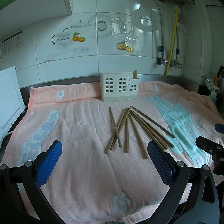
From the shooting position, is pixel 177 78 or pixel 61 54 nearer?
pixel 61 54

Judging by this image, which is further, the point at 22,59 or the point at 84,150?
the point at 22,59

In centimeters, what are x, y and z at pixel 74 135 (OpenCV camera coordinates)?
(-11.7, 7.3, 31.0)

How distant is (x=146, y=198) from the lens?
0.503 feet

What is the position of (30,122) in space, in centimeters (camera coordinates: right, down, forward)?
(-34.4, 4.5, 35.3)

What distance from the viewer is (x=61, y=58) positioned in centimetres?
44.2

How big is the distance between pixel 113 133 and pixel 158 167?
0.250m

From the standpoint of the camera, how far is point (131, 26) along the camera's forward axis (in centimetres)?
43.4

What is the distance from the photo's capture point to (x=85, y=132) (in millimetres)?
324

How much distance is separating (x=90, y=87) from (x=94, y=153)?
1.159 ft

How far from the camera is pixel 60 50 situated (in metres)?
0.419

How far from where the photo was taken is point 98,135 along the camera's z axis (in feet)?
1.037

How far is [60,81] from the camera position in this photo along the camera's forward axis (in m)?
0.484

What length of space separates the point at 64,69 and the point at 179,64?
27.30 inches

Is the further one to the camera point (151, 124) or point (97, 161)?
point (151, 124)

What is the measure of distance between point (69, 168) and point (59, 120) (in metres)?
0.218

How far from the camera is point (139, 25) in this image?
1.437ft
